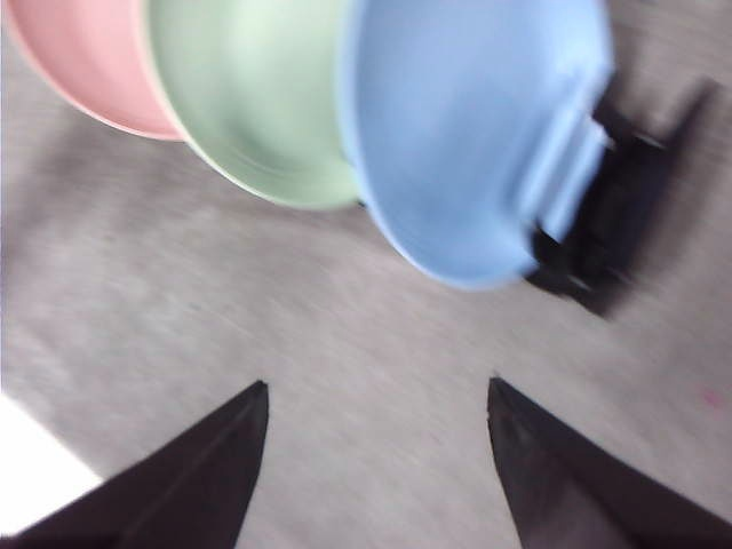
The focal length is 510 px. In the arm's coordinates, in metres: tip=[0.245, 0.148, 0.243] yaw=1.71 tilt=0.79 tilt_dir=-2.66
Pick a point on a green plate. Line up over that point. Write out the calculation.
Green plate: at (246, 93)
Going straight down, the gripper lands at: (486, 443)
Error right in the picture ≈ -0.126 m
Error up in the picture ≈ 0.210 m
Picture right, in the arm's axes = (cos(yaw), sin(yaw)) = (cos(1.71), sin(1.71)) = (-0.139, 0.990)
Picture up, in the arm's axes = (-sin(yaw), cos(yaw)) = (-0.990, -0.139)
Move = error right · picture right + error up · picture up = -0.126 · (-0.139, 0.990) + 0.210 · (-0.990, -0.139) = (-0.190, -0.154) m
Target = tip + move = (0.245, 0.148) + (-0.190, -0.154) = (0.055, -0.006) m
Distance to move = √((-0.190)² + (-0.154)²) = 0.245 m
Lined up to begin with (within 0.02 m)? 0.245 ≥ 0.02, so no
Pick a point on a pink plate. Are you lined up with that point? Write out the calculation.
Pink plate: at (86, 58)
Going straight down, the gripper lands at: (486, 443)
Error right in the picture ≈ -0.257 m
Error up in the picture ≈ 0.263 m
Picture right, in the arm's axes = (cos(yaw), sin(yaw)) = (cos(1.71), sin(1.71)) = (-0.139, 0.990)
Picture up, in the arm's axes = (-sin(yaw), cos(yaw)) = (-0.990, -0.139)
Move = error right · picture right + error up · picture up = -0.257 · (-0.139, 0.990) + 0.263 · (-0.990, -0.139) = (-0.225, -0.291) m
Target = tip + move = (0.245, 0.148) + (-0.225, -0.291) = (0.020, -0.143) m
Distance to move = √((-0.225)² + (-0.291)²) = 0.368 m
Lined up (within 0.02 m)? 0.368 ≥ 0.02, so no
